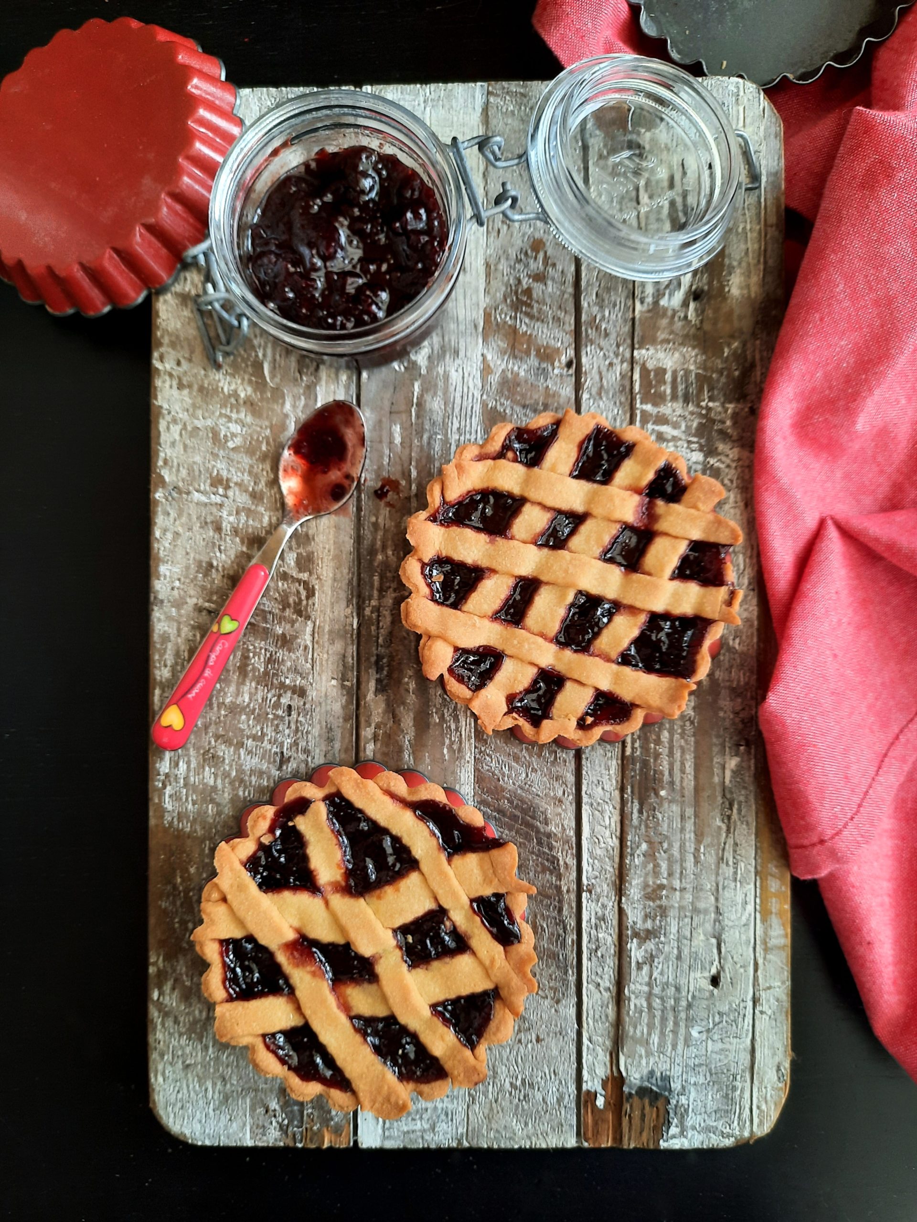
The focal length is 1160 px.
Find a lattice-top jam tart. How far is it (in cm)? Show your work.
Location: (367, 940)
Edges: (284, 793), (453, 1084)
Size in the image = √((453 − 284)² + (1084 − 793)²) = 337 px
Real size ≈ 11.6 cm
Depth = focal length × real size / size in the image = 1160 × 11.6 / 337 = 39.9 cm
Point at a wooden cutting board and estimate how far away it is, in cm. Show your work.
Location: (362, 687)
Edges: (443, 86), (523, 1142)
Size in the image = √((523 − 443)² + (1142 − 86)²) = 1059 px
Real size ≈ 39.6 cm
Depth = focal length × real size / size in the image = 1160 × 39.6 / 1059 = 43.4 cm
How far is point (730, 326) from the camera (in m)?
0.43
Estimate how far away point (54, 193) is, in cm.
41.2
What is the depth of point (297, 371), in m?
0.44
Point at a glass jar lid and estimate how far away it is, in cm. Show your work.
Location: (634, 165)
Edges: (571, 68), (698, 265)
Size in the image = √((698 − 571)² + (265 − 68)²) = 234 px
Real size ≈ 8.4 cm
Depth = focal length × real size / size in the image = 1160 × 8.4 / 234 = 41.6 cm
